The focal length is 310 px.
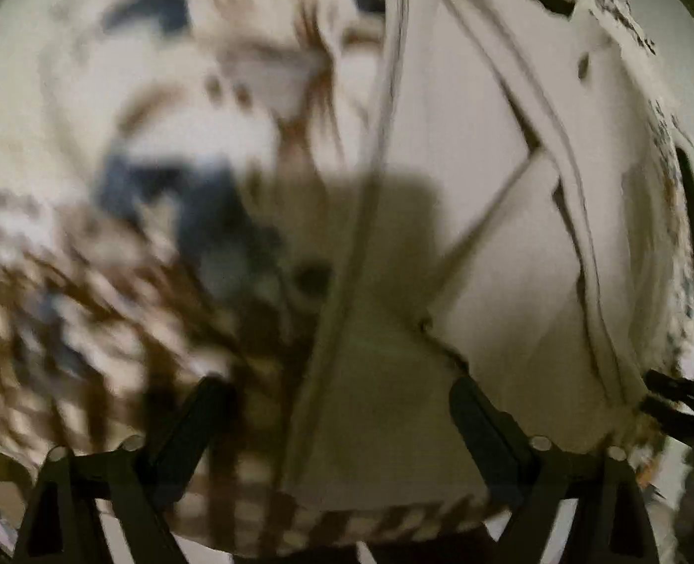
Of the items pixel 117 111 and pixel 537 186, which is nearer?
pixel 117 111

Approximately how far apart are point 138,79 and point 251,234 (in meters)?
0.08

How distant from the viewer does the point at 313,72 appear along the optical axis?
90 mm

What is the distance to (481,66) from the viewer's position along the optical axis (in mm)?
109

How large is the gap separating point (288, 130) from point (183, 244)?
50mm

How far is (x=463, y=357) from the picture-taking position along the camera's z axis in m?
0.12

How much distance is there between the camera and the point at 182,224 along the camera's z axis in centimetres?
8.4

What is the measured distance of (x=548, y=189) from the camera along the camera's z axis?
125 mm

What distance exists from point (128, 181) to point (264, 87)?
0.06 meters

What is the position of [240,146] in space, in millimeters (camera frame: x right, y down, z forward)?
(-34, -44, 87)

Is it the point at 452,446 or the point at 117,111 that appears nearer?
the point at 117,111

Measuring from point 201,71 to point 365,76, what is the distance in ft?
0.20

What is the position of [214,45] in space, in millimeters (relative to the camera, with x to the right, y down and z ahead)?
(-47, -87, 78)

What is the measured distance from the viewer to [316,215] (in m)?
0.10

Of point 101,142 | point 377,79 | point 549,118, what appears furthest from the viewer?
point 549,118

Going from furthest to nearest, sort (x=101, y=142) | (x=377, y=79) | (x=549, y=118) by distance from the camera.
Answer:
(x=549, y=118), (x=377, y=79), (x=101, y=142)

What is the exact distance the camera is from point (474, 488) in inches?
5.13

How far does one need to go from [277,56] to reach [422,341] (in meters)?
0.12

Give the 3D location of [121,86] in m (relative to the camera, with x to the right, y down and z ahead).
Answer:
(-0.080, -0.072, 0.070)

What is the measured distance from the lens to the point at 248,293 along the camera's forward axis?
92 mm

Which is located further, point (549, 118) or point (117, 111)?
point (549, 118)

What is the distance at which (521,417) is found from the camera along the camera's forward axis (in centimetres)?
14.1

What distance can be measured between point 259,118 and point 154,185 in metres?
0.04
